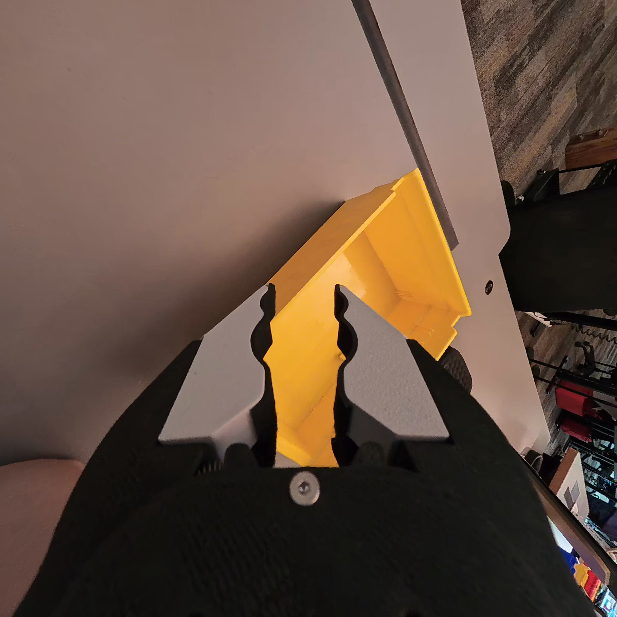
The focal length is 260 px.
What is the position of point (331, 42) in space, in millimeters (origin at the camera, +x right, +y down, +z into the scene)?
(24, -282, 274)

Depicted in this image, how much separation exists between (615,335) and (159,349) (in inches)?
238.44

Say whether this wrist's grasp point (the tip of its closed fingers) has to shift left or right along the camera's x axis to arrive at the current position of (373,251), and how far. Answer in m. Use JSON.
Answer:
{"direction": "right", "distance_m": 0.094}

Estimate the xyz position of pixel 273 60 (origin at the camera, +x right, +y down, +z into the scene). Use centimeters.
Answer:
(-3.4, -24.0, 25.0)

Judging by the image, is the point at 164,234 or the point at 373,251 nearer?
the point at 164,234

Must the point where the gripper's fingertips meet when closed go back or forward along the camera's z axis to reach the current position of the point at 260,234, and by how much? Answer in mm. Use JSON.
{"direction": "forward", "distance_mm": 131}

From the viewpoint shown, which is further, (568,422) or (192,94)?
(568,422)

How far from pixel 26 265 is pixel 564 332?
438.8 cm

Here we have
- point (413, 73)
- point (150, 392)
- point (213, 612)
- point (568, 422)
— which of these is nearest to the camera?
point (213, 612)

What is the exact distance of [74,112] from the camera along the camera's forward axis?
19.1 cm

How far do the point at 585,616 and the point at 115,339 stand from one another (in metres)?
0.295

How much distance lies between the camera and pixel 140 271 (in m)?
0.235

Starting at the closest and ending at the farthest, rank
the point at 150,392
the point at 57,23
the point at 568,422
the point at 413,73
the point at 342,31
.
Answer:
the point at 150,392
the point at 57,23
the point at 342,31
the point at 413,73
the point at 568,422

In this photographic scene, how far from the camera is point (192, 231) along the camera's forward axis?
249mm

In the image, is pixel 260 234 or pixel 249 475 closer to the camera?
pixel 249 475

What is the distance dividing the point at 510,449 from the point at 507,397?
1.018 metres

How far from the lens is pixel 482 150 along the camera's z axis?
44.3 centimetres

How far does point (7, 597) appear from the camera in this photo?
19.1 centimetres

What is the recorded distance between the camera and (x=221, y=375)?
0.259 ft

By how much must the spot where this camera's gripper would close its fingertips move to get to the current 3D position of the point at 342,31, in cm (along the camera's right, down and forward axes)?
(3.8, -28.3, 12.6)

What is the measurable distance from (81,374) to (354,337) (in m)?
0.261

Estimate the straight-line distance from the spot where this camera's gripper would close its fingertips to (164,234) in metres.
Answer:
0.165

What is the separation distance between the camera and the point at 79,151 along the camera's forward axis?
0.197m

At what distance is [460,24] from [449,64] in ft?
0.163

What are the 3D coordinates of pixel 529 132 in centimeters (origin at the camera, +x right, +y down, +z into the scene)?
(152.0, -120.8, 177.8)

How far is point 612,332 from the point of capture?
153.04 inches

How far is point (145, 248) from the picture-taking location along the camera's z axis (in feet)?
0.764
